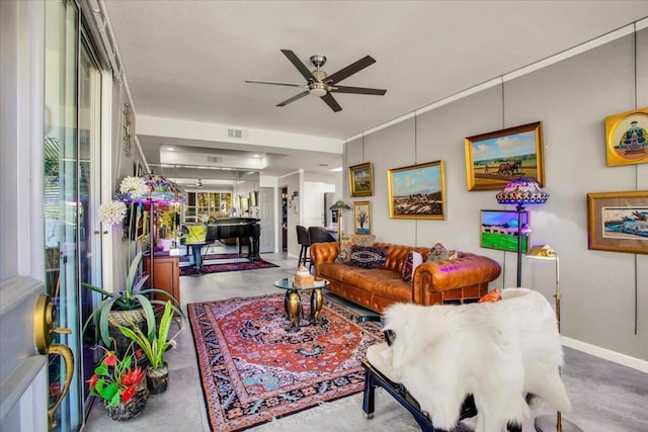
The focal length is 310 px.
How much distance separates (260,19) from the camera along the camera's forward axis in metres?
2.46

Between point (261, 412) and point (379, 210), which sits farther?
point (379, 210)

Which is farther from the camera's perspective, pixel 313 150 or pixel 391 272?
pixel 313 150

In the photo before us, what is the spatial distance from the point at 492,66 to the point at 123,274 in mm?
4385

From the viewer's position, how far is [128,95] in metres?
3.71

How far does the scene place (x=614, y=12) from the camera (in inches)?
94.7

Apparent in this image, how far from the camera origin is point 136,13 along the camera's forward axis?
2375mm

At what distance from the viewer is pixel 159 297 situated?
12.4 feet

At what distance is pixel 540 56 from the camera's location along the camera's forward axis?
306cm

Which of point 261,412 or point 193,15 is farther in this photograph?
point 193,15

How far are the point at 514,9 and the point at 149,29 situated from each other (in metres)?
2.94

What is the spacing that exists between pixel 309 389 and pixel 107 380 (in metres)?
1.32

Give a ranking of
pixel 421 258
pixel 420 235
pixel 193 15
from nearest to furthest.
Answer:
pixel 193 15 → pixel 421 258 → pixel 420 235

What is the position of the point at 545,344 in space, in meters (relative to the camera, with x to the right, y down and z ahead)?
(1.13, 0.66, 1.57)

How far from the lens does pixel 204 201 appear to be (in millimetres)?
13898

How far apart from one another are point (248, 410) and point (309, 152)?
16.1 ft

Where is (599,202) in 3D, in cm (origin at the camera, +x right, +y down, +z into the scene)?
(246, -12, 274)

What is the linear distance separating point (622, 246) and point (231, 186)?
13117 millimetres

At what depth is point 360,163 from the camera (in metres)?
5.95

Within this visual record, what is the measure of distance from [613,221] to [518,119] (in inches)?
53.8

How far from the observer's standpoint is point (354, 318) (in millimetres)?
3775

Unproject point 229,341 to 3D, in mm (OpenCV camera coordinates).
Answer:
(-950, 1260, 3084)

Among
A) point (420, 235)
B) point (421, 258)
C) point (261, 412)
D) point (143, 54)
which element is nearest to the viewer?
point (261, 412)
